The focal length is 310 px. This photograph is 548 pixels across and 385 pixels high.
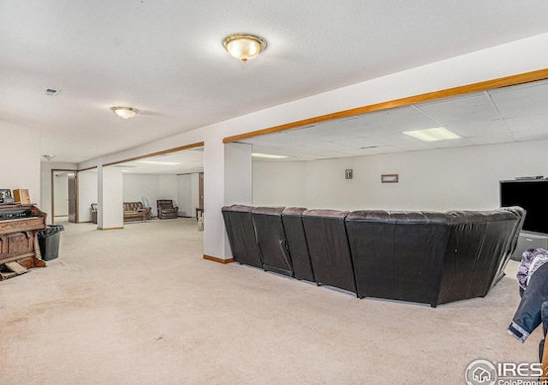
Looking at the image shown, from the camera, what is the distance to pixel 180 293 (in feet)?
11.8

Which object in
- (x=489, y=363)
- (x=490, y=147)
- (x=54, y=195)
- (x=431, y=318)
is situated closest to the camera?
(x=489, y=363)

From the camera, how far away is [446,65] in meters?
2.86

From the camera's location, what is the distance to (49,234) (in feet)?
17.1

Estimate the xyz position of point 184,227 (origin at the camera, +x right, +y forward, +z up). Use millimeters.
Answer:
(-3013, 10486, -1167)

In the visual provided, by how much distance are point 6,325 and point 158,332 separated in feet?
4.57

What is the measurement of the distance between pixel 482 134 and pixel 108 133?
661cm

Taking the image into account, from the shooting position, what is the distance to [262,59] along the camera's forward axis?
112 inches

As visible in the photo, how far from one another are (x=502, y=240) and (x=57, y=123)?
6.44 m

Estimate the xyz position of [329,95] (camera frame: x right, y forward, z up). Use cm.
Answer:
(66, 373, 114)

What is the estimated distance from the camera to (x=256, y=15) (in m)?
2.14

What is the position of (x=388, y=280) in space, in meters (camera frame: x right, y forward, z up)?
(1.18, 3.24, -0.91)

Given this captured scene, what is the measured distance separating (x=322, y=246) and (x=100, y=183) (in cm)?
862

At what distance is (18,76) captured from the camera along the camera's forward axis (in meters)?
3.15

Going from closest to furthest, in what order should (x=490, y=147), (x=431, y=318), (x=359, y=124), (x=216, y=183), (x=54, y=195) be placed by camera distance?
1. (x=431, y=318)
2. (x=359, y=124)
3. (x=216, y=183)
4. (x=490, y=147)
5. (x=54, y=195)

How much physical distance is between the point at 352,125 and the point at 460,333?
2.81 metres

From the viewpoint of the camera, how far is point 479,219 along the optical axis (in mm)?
3019

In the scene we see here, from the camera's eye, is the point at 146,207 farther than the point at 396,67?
Yes

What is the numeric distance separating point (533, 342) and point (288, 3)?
9.83 ft

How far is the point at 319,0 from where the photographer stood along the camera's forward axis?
6.53 feet

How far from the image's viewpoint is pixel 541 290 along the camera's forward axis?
1538mm

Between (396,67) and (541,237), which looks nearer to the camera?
(396,67)

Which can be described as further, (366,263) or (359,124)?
(359,124)
